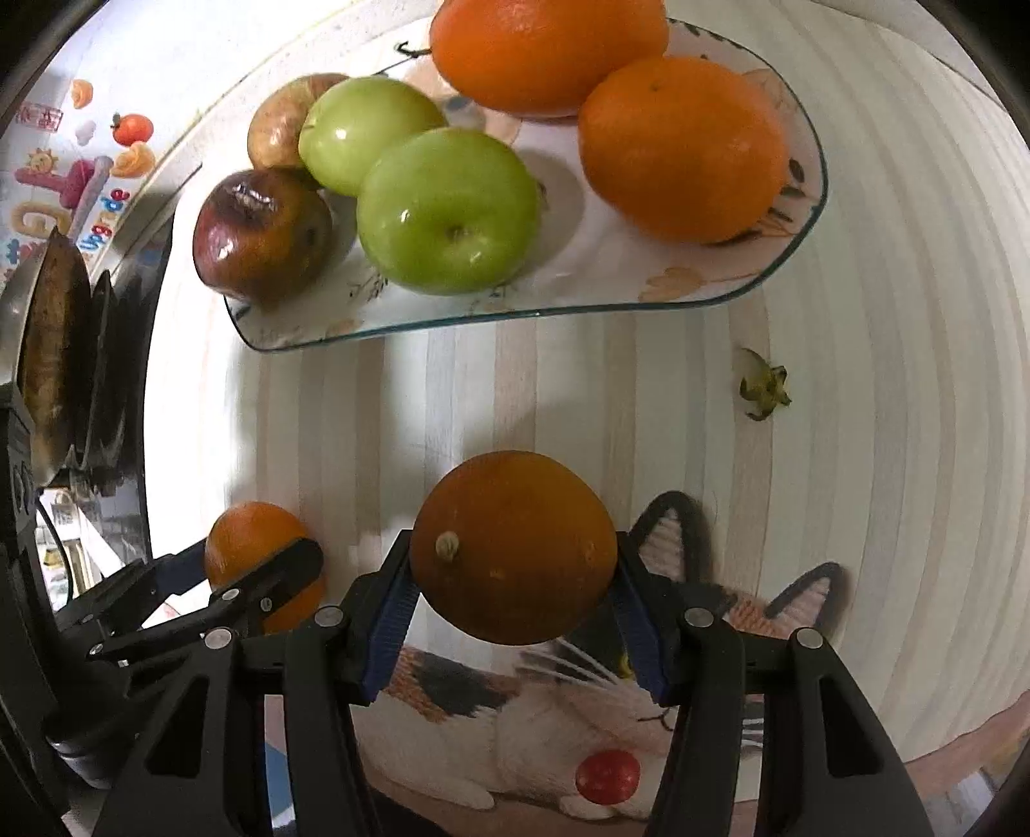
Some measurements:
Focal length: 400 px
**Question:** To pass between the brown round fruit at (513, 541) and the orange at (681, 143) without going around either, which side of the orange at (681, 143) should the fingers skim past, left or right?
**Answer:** Left.

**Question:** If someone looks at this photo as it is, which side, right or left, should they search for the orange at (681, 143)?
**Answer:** Right.

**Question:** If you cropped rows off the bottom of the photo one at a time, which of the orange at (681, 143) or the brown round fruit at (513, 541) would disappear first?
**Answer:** The brown round fruit.

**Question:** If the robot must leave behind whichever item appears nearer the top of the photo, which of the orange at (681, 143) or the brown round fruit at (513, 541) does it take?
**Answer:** The brown round fruit.

